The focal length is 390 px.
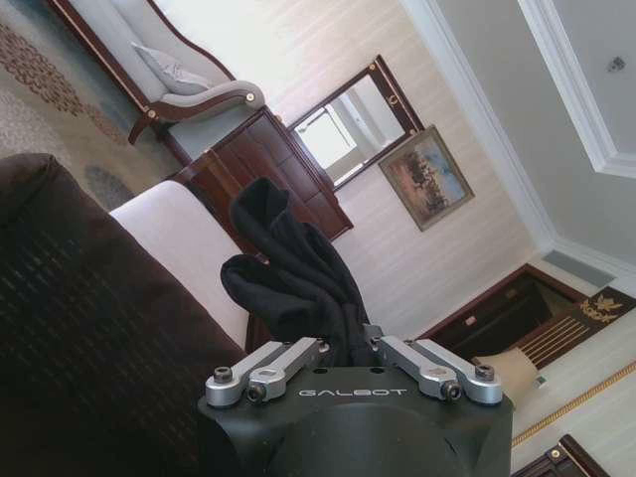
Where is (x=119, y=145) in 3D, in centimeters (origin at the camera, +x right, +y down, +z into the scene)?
(-121.6, -59.7, 237.5)

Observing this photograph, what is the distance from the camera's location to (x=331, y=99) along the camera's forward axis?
3.29 m

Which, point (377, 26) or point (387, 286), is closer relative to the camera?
point (377, 26)

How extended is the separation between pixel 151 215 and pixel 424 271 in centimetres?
328.4

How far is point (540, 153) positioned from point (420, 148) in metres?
0.98

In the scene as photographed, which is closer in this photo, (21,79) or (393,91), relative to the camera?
(21,79)

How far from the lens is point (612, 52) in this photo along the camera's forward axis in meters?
2.20

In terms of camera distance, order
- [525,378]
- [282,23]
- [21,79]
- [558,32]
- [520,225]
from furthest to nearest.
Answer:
[520,225] → [282,23] → [525,378] → [558,32] → [21,79]

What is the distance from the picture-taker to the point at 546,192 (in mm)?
3586

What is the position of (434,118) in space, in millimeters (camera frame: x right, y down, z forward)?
(1031, -1117, 3497)

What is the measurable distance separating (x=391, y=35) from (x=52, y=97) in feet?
8.31

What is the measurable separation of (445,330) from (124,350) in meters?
3.96

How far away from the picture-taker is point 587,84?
98.49 inches

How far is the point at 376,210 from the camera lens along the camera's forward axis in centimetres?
368.7

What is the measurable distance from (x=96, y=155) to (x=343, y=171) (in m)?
2.03

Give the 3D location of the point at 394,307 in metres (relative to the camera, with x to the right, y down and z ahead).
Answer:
(0.761, 0.653, 4.005)

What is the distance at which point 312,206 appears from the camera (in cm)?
309.9

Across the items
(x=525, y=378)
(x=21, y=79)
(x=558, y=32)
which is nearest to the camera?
(x=21, y=79)

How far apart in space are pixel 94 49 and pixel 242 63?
112.5cm

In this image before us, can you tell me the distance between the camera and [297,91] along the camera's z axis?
10.760 feet

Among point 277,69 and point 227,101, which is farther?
point 277,69

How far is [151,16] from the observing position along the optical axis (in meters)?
2.88

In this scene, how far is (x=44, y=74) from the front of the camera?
2061 mm
